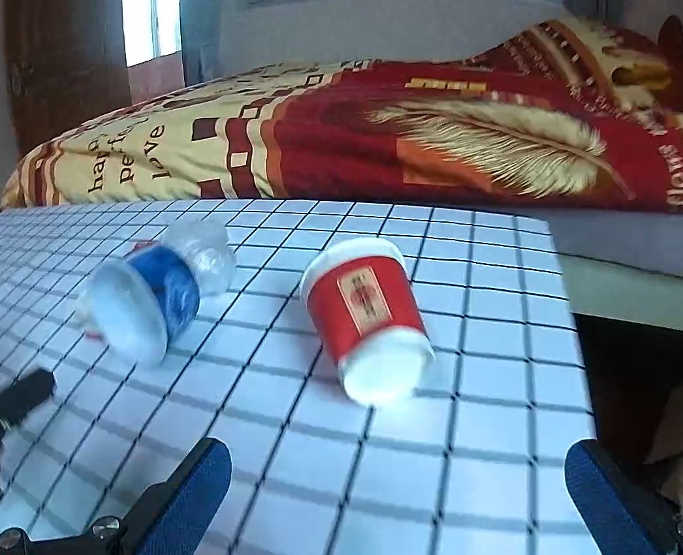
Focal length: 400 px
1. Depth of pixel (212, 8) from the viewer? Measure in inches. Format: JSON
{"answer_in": 68.6}
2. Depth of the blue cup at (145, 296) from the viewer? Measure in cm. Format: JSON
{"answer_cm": 23.7}
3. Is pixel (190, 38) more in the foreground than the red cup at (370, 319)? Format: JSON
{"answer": false}
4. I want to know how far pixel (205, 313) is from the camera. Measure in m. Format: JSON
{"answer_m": 0.317}
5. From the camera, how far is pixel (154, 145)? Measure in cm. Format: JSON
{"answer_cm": 57.4}
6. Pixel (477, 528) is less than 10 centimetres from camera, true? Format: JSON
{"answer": false}
